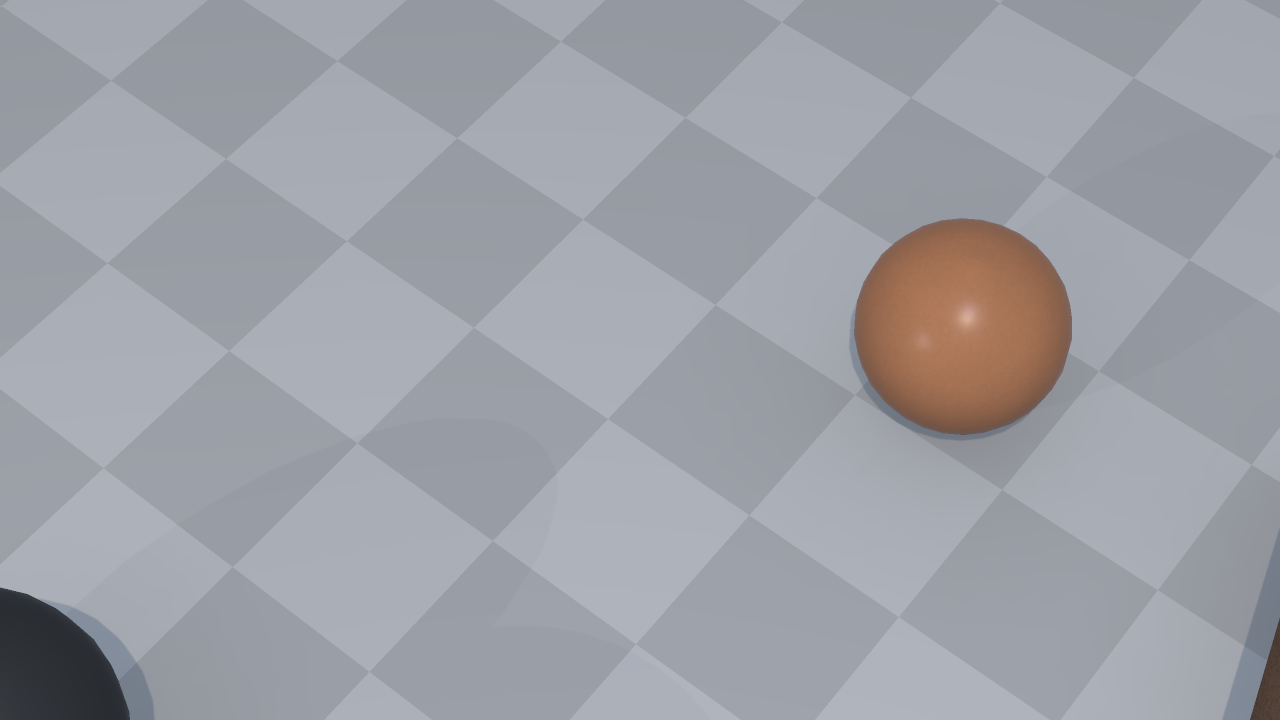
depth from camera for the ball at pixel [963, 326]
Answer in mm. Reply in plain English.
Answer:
Looks like 425 mm.
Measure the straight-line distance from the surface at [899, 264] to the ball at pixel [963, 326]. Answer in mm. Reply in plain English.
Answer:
Close to 19 mm.
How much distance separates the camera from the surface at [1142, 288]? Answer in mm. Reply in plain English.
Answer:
It's roughly 477 mm from the lens.
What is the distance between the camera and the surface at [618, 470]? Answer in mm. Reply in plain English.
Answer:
Roughly 453 mm.
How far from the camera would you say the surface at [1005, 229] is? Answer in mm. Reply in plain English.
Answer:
Estimated at 439 mm.
